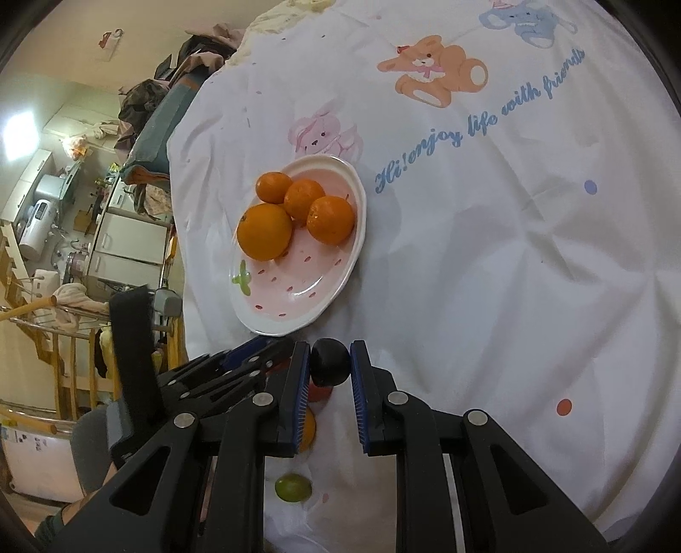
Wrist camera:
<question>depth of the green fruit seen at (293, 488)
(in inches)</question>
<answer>Maybe 7.1 in.</answer>
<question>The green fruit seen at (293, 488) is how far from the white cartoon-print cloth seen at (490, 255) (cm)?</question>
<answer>Straight line: 24.7 cm.</answer>
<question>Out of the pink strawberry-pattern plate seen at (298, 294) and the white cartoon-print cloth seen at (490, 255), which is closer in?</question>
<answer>Going with the white cartoon-print cloth.</answer>
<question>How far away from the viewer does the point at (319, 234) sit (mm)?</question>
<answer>The camera is 226 mm from the point at (319, 234).</answer>
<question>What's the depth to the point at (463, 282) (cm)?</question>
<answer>The camera is 15.4 cm from the point at (463, 282).</answer>
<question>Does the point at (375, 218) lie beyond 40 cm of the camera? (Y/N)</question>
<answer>N</answer>
